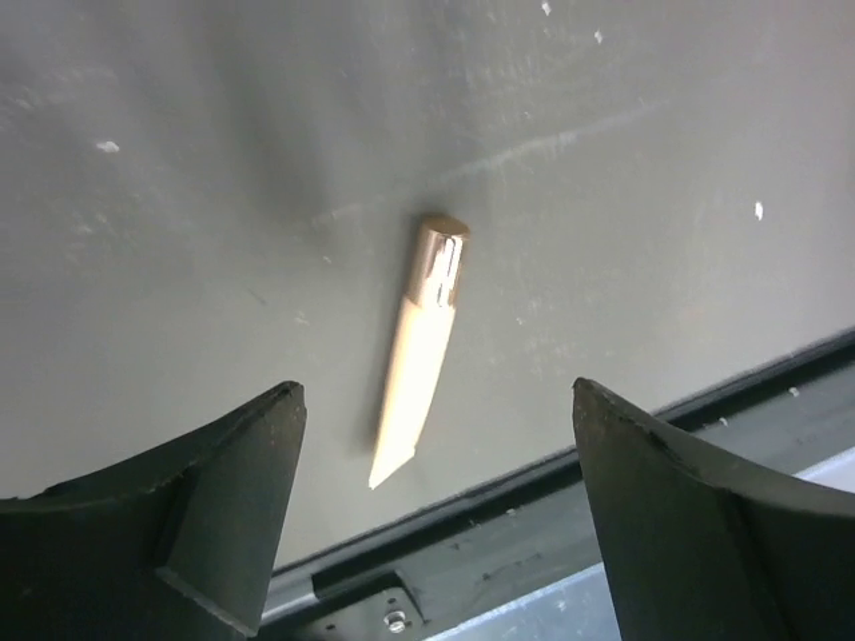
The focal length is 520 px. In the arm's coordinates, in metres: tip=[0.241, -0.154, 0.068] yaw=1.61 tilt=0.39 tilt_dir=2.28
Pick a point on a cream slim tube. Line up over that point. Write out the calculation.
Cream slim tube: at (429, 306)
Spot straight below the gripper: (391, 286)
Error right in the image ≈ 0.011 m
Error up in the image ≈ -0.001 m
Image right, in the arm's axes = (cos(yaw), sin(yaw)) = (cos(1.61), sin(1.61)) = (-0.039, 0.999)
Image up, in the arm's axes = (-sin(yaw), cos(yaw)) = (-0.999, -0.039)
Move = error right · image right + error up · image up = 0.011 · (-0.039, 0.999) + (-0.001) · (-0.999, -0.039) = (0.001, 0.011) m
Goal = tip + move = (0.241, -0.154) + (0.001, 0.011) = (0.242, -0.143) m
Length of the move = √(0.001² + 0.011²) = 0.011 m
Lined up before the move (within 0.02 m)? 0.011 < 0.02, so yes
